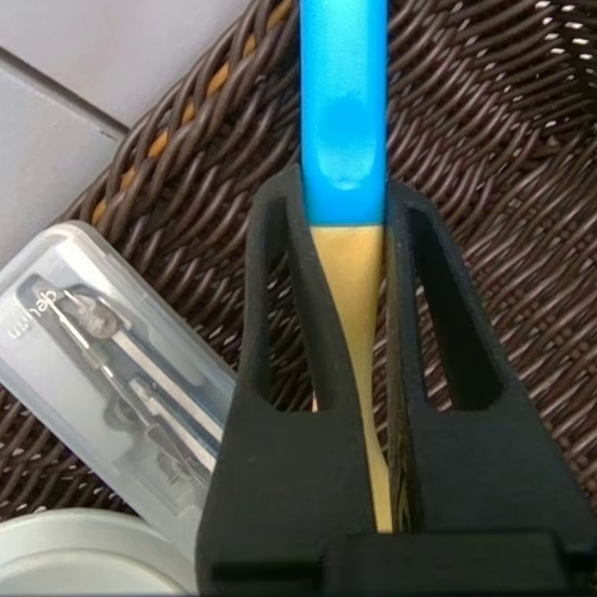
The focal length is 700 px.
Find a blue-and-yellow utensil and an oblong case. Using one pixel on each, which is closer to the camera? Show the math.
Blue-and-yellow utensil: pixel (344, 45), depth ≈ 11.7 cm
Oblong case: pixel (110, 370), depth ≈ 15.2 cm
Depths: 11.7 < 15.2
Answer: blue-and-yellow utensil
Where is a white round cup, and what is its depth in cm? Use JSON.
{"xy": [53, 565], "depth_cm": 18.6}
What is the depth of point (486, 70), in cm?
19.8
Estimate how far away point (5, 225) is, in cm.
18.0
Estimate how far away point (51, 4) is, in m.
0.143
